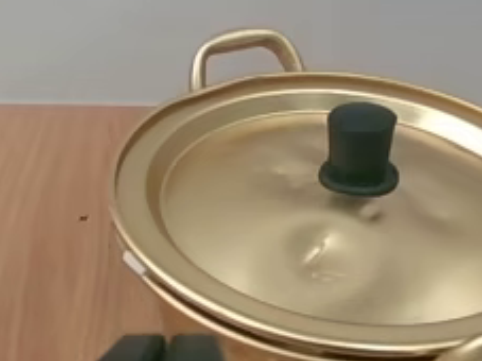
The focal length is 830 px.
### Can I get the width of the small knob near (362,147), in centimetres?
2.1cm

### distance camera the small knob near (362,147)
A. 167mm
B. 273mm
B

